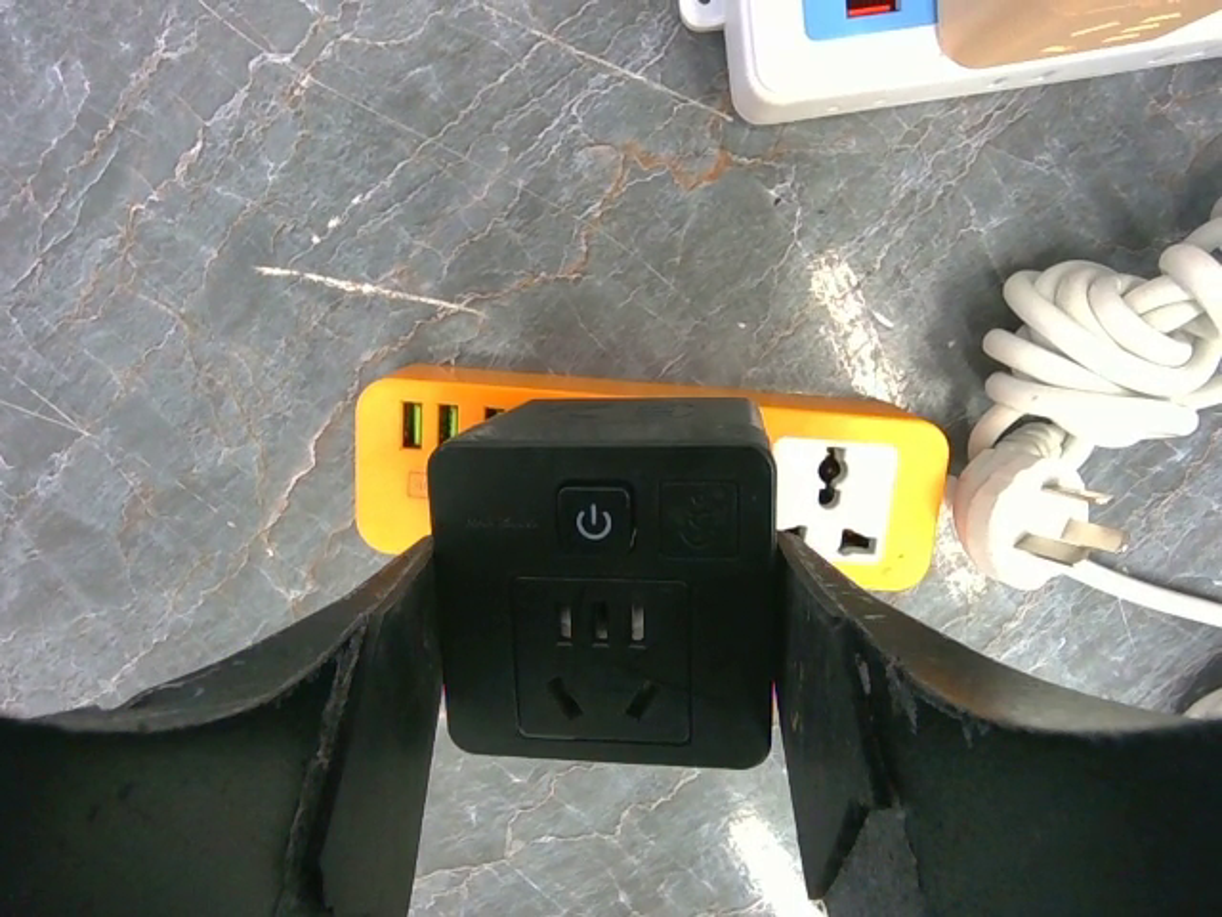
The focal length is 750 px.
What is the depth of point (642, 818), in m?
0.259
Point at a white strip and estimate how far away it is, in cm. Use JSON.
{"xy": [783, 77], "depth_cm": 18.0}
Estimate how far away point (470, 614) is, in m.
0.129
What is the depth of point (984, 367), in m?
0.225
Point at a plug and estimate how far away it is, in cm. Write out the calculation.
Location: (604, 574)
Opposite edges: (436, 583), (774, 583)
Size in pixels = 774 - 436 = 338 px
Real size ≈ 5.8 cm
Distance = focal length * real size / size in pixels = 750 * 5.8 / 338 = 12.9 cm
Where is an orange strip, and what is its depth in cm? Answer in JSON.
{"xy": [869, 478], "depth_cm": 19.8}
